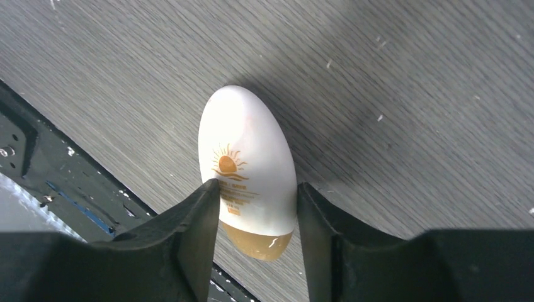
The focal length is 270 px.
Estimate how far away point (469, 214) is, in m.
0.132
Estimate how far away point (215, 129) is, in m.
0.135
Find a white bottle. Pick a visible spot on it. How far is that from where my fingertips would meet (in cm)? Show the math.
Where the fingertips would meet: at (258, 187), depth ~ 14.9 cm
White bottle: at (245, 158), depth ~ 12.9 cm
Forward = object depth - fingertip depth = 12.9 - 14.9 = -2.0 cm
Right of the fingertips ~ -0.5 cm
Down from the fingertips ~ -1.6 cm
Distance = sqrt(forward**2 + right**2 + down**2) = sqrt((-2.0)**2 + (-0.5)**2 + (-1.6)**2) = 2.6 cm
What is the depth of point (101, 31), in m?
0.158
